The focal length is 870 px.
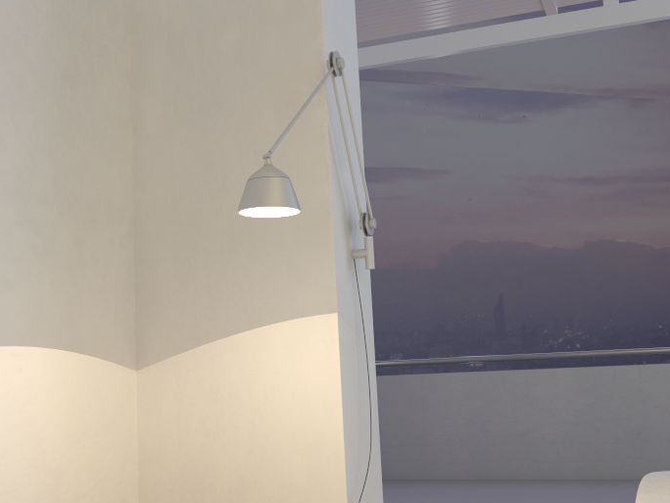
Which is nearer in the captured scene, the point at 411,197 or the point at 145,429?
the point at 145,429

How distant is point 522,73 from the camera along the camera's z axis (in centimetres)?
1111

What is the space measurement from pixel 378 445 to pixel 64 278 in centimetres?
115

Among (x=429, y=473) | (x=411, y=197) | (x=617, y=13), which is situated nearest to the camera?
(x=617, y=13)

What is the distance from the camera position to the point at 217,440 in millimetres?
2739

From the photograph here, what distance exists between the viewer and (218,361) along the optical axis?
109 inches

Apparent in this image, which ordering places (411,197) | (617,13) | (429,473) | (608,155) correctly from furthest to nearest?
(608,155)
(411,197)
(429,473)
(617,13)

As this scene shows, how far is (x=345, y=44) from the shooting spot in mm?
2946

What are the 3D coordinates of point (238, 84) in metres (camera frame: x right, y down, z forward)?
(-0.32, -0.54, 2.83)

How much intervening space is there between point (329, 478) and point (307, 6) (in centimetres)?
147

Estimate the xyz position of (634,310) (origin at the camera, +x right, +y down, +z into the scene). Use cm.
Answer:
(370, 73, 1072)

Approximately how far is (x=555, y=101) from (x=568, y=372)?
220 inches

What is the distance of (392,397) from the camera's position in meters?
6.37

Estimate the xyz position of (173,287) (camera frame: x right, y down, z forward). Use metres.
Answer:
(-0.53, 0.12, 2.84)

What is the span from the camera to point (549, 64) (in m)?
11.3

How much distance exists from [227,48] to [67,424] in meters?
1.28

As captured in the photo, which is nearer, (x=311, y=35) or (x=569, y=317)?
(x=311, y=35)

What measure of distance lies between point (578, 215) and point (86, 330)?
884 cm

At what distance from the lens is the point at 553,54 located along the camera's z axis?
37.1 ft

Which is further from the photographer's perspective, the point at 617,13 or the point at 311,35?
the point at 617,13

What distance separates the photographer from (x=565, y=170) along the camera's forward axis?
10.6m

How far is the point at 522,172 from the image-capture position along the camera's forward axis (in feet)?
34.2

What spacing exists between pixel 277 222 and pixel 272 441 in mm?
676
